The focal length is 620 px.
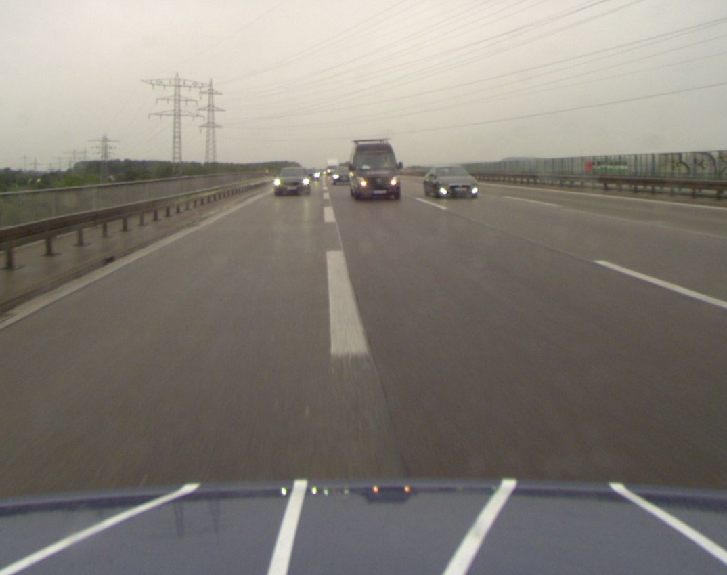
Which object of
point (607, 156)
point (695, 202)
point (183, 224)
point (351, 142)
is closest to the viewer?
point (183, 224)

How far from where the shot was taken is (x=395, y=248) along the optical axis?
12.1 m

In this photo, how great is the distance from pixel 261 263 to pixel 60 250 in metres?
4.14

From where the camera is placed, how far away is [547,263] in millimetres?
10190

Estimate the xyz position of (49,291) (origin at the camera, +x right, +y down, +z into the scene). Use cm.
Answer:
(-426, 7, 808)

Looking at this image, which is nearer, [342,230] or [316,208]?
[342,230]

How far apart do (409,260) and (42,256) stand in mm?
6441

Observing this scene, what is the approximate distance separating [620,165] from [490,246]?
64.8 metres

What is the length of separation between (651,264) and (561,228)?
16.1 feet

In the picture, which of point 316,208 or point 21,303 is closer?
point 21,303

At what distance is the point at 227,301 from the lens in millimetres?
7709

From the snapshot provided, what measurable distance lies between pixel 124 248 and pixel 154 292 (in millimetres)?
3949

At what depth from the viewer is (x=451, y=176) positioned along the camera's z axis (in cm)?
2910

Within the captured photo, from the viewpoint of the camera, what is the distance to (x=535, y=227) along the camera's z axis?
1526 centimetres

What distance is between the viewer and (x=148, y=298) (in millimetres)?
7948

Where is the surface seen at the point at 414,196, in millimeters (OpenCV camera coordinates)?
(2200, -4137, 28029)

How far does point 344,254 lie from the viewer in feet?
37.4

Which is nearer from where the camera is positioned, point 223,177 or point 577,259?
point 577,259

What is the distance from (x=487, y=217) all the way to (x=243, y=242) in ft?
24.4

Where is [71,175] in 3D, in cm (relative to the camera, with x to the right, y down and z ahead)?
(-3796, -1406, 7519)

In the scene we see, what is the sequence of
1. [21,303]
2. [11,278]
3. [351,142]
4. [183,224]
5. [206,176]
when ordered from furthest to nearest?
[351,142] → [206,176] → [183,224] → [11,278] → [21,303]

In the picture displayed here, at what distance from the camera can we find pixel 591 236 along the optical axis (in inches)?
522

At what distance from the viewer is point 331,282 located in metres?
8.71
